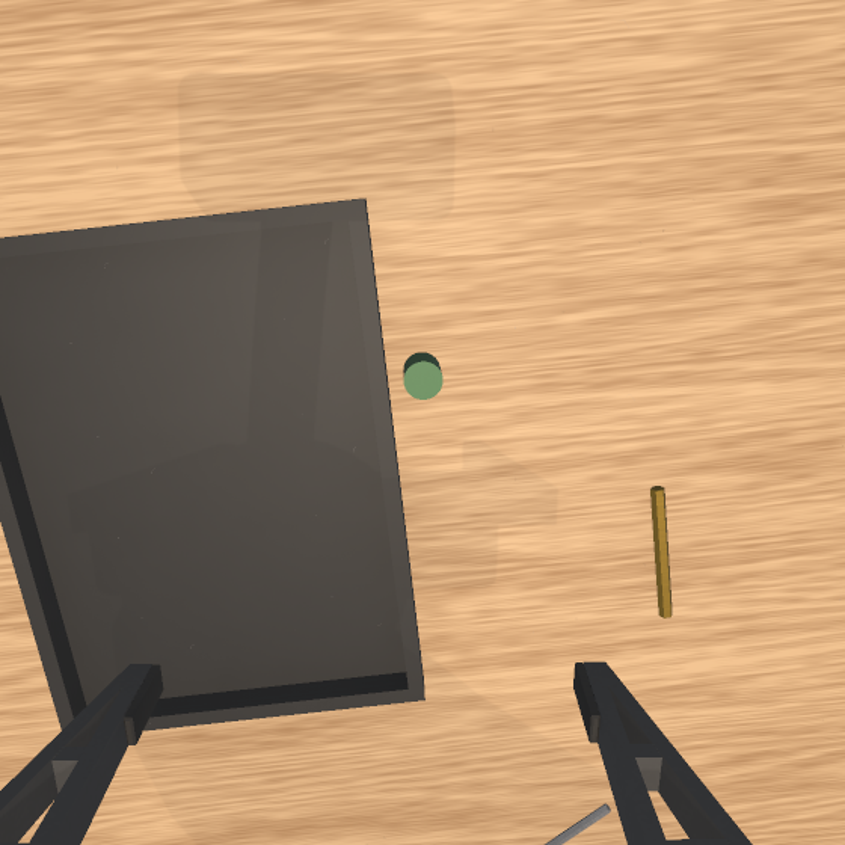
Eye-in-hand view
Prompt: Looking at the image, is the driver bit located at column 580, row 826 situated on the gripper's left or right?
[A] right
[B] left
Response: [A] right

Prompt: how far up or down should you move the gripper, in its own frame, to line up on the driver bit located at column 580, row 826?
[A] 26.8 cm down
[B] 26.8 cm up
Response: [A] 26.8 cm down

Prompt: Quick one: is the cap located at column 423, row 376 leftward of the tool tip?
[A] No
[B] Yes
Response: [A] No

Prompt: Side offset from my fingertips to the tray located at column 207, row 463?
[A] 9.2 cm to the left
[B] 9.2 cm to the right
Response: [A] 9.2 cm to the left

Prompt: How much space is there between your fingertips and the driver bit located at column 661, row 551?
[A] 50.9 cm
[B] 93.1 cm
[C] 27.8 cm
Response: [C] 27.8 cm

Prompt: The distance from the gripper fingertips to the point at column 347, row 510 is what?
[A] 11.0 cm
[B] 23.8 cm
Response: [B] 23.8 cm

Prompt: Which side would I find the point at column 669, row 489 on relative to my fingers, left or right?
[A] right
[B] left
Response: [A] right

